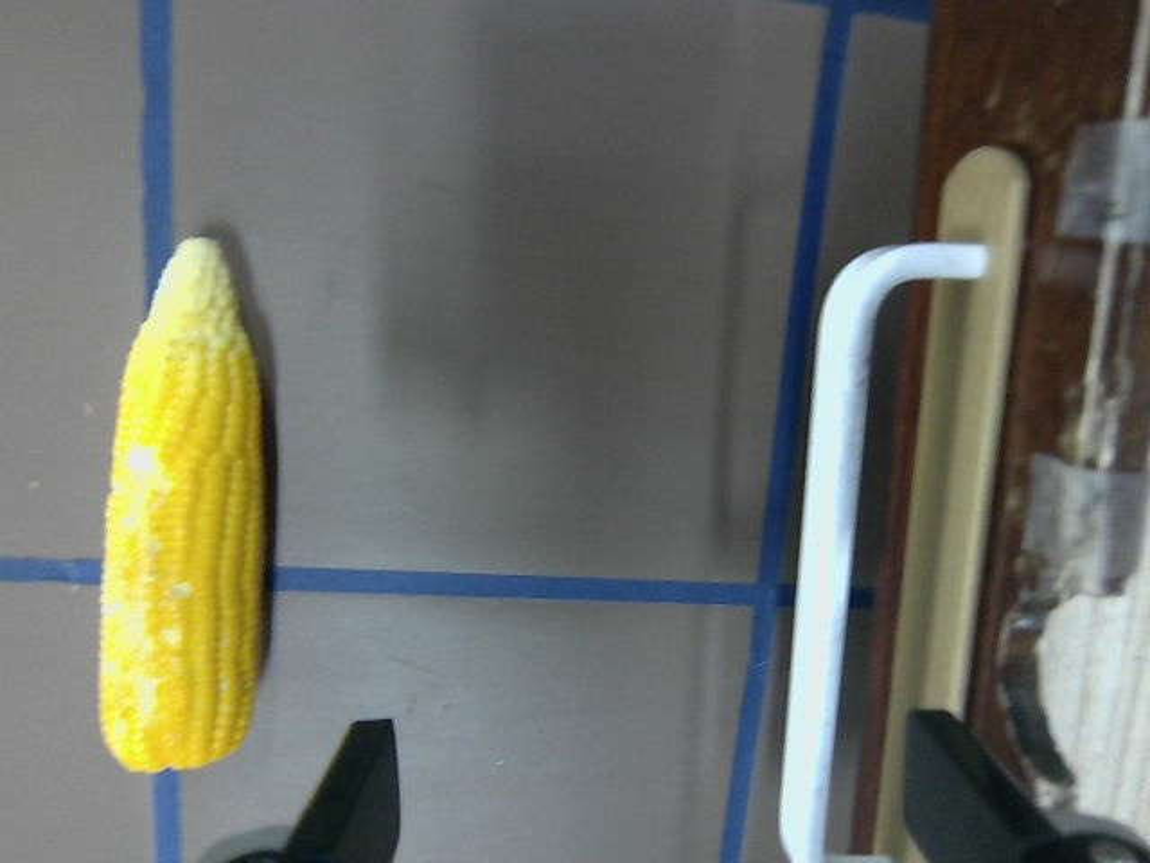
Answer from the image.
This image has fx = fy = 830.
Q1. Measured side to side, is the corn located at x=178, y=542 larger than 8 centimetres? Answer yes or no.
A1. No.

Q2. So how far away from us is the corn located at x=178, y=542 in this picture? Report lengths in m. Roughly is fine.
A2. I'd estimate 0.27 metres.

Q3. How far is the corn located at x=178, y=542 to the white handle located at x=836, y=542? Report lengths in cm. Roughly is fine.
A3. Straight line: 21 centimetres.

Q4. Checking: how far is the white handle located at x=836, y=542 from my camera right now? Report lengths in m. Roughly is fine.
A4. The camera is 0.19 metres from the white handle located at x=836, y=542.

